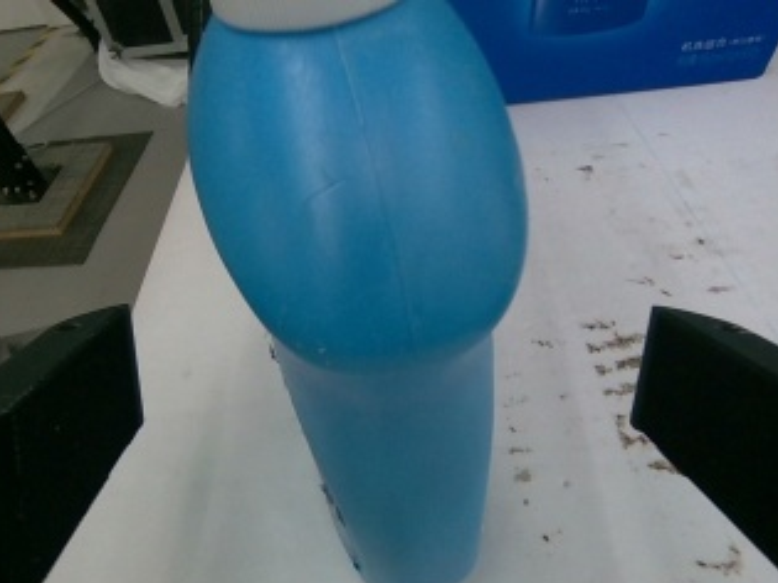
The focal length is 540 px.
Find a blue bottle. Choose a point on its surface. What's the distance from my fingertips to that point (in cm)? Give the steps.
Where the fingertips would meet: pixel (377, 327), depth ≈ 11.2 cm
Blue bottle: pixel (356, 166), depth ≈ 7.1 cm
Ahead = object depth − fingertip depth = 7.1 − 11.2 = -4.1 cm
Right of the fingertips ≈ -0.6 cm
Down from the fingertips ≈ -2.4 cm
Straight-line distance = √(ahead² + right² + down²) = √((-4.1)² + (-0.6)² + (-2.4)²) = 4.8 cm
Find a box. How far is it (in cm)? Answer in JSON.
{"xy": [569, 48], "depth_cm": 33.6}
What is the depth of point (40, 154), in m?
1.68
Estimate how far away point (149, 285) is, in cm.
30.1
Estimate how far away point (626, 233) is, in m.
0.27
